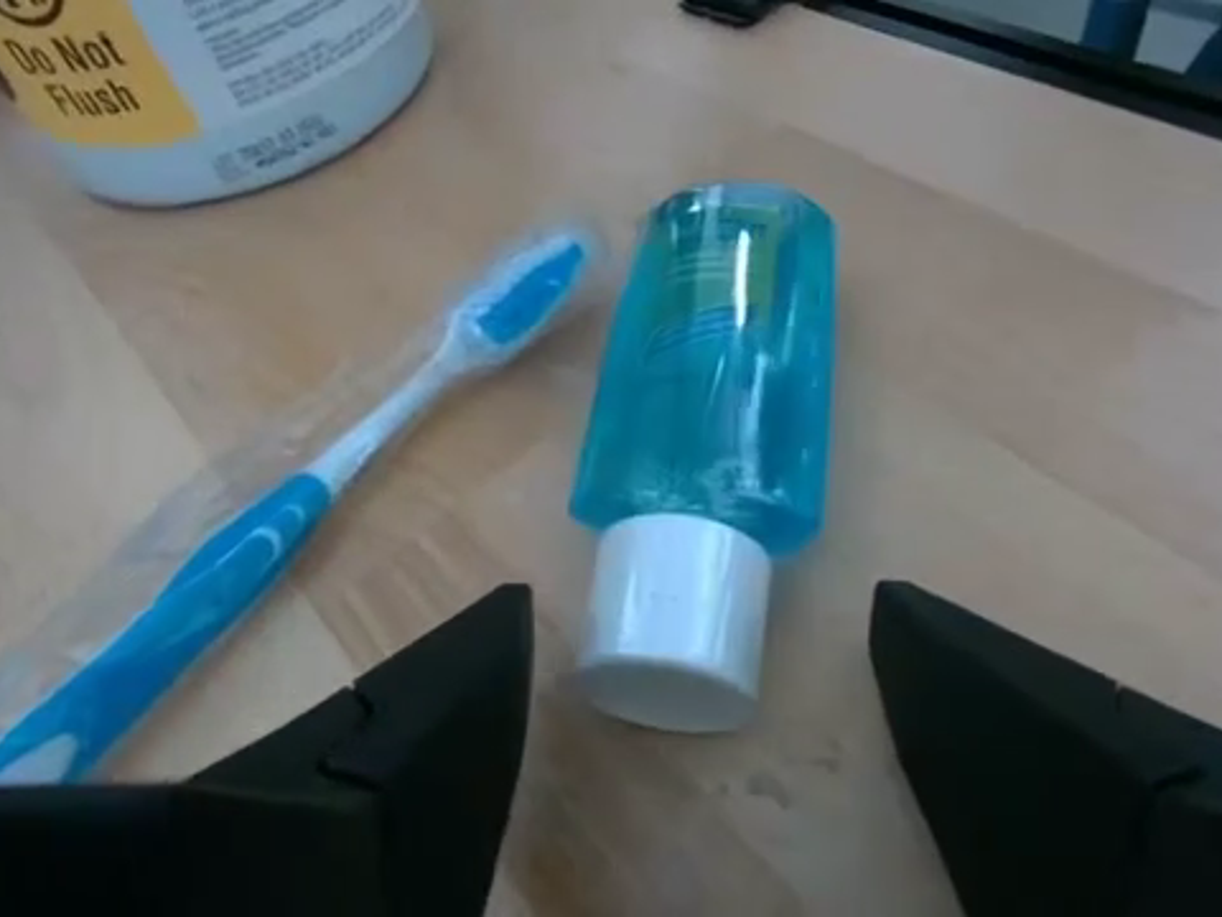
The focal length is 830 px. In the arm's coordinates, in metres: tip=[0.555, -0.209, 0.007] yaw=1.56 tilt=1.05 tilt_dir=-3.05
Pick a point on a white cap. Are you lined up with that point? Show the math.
White cap: at (670, 663)
Spot straight below the gripper: (698, 610)
Offset right in the picture ≈ -0.002 m
Offset up in the picture ≈ -0.015 m
Picture right, in the arm's axes = (cos(yaw), sin(yaw)) = (cos(1.56), sin(1.56)) = (0.011, 1.000)
Picture up, in the arm's axes = (-sin(yaw), cos(yaw)) = (-1.000, 0.011)
Move = offset right × picture right + offset up × picture up = -0.002 × (0.011, 1.000) + (-0.015) × (-1.000, 0.011) = (0.015, -0.002) m
Target = tip + move = (0.555, -0.209) + (0.015, -0.002) = (0.570, -0.211) m
Length of the move = √(0.015² + (-0.002)²) = 0.015 m
Lined up (within 0.02 m)? 0.015 < 0.02, so yes
